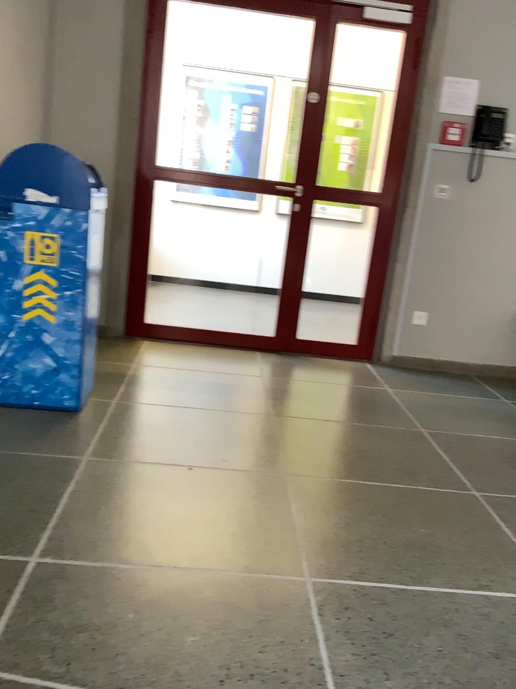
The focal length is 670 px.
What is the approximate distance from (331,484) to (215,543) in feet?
2.11

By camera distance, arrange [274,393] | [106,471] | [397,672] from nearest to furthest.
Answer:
[397,672] < [106,471] < [274,393]

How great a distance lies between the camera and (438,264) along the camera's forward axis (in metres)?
4.35

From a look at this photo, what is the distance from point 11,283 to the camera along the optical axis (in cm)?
273

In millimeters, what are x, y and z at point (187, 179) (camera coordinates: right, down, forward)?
(-447, -1041, 4246)

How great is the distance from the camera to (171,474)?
235 centimetres

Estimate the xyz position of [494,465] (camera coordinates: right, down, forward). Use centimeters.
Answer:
(100, 51, 281)

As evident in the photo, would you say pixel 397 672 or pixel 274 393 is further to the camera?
pixel 274 393

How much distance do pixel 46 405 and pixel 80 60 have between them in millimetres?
2254

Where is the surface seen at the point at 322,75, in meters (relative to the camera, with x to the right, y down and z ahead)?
(0.39, -1.65, 4.11)

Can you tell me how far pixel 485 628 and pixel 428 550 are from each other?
0.37 meters

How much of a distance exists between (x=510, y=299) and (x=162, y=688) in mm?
3715

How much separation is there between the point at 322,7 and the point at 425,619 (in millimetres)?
3563

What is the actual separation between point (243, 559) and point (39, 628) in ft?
1.91

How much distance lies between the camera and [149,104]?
4098mm

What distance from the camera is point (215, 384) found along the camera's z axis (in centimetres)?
351

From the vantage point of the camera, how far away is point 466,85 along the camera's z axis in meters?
4.11

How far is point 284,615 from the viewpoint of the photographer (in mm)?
1624

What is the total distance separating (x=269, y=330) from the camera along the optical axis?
4.53 meters

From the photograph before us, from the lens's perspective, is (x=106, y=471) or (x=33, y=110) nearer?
(x=106, y=471)

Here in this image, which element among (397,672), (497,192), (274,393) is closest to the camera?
(397,672)

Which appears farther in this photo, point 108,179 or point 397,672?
point 108,179

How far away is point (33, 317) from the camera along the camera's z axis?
2764 mm
